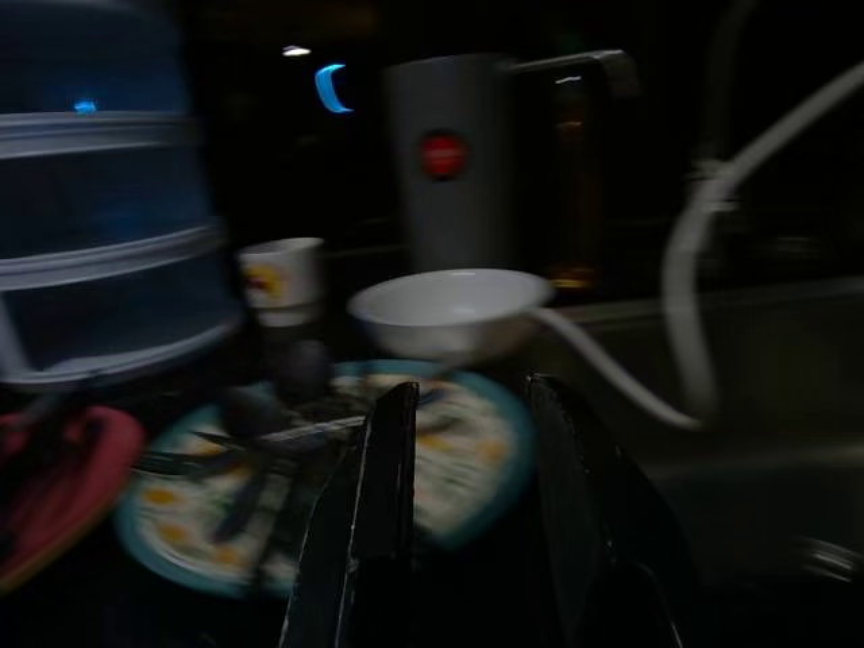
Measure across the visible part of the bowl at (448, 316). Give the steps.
Physical span ≈ 13.6 cm
Opposite edges: (354, 316), (528, 316)
Span in the image = 528 - 354 = 174 px
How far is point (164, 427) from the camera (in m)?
0.38
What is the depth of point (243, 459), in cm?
29.7
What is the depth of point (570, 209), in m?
0.60
